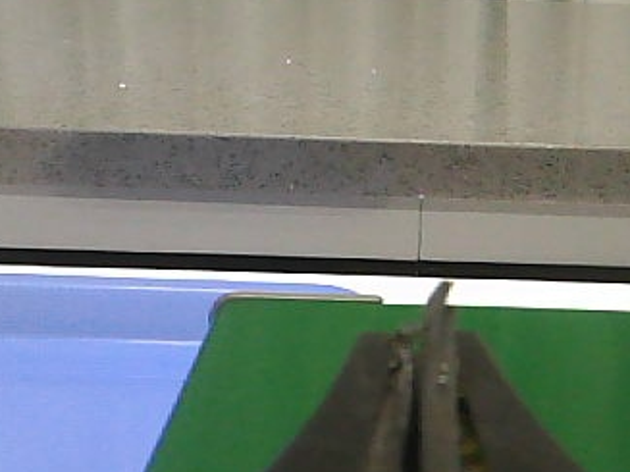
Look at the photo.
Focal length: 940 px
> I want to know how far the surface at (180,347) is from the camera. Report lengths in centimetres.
54.4 centimetres
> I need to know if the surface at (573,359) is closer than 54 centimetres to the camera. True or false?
true
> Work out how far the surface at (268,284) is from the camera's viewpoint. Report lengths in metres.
0.563 metres
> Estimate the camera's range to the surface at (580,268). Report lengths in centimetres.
63.5 centimetres
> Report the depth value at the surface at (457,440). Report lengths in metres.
0.091 metres
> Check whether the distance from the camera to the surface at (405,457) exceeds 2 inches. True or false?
true
